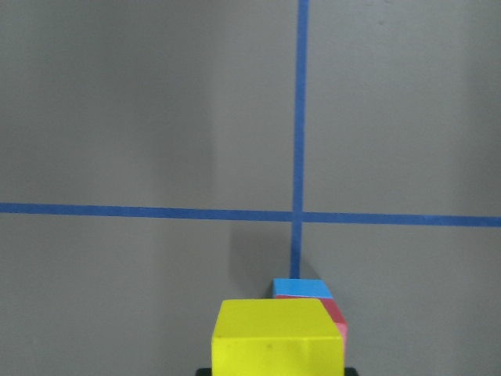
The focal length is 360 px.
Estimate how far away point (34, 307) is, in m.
0.366
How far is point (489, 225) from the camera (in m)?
0.352
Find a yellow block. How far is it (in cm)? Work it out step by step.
Pixel: (263, 337)
Opposite edges: (212, 337), (341, 337)
Apparent size = 341 - 212 = 129 px
Physical size ≈ 5.0 cm
Depth = focal length · physical size / apparent size = 360 · 5.0 / 129 = 14.0 cm
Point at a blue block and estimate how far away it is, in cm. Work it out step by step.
Pixel: (286, 287)
Opposite edges: (273, 287), (327, 288)
Apparent size = √((327 - 273)² + (288 - 287)²) = 54 px
Physical size ≈ 4.9 cm
Depth = focal length · physical size / apparent size = 360 · 4.9 / 54 = 32.7 cm
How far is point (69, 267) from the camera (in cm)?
36.3
